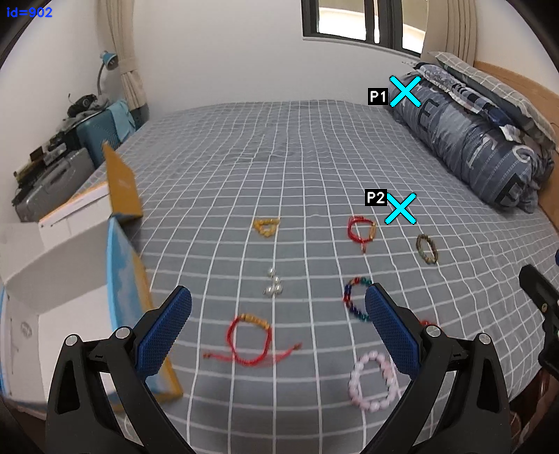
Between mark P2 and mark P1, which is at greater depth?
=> mark P1
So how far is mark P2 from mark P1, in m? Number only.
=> 0.772
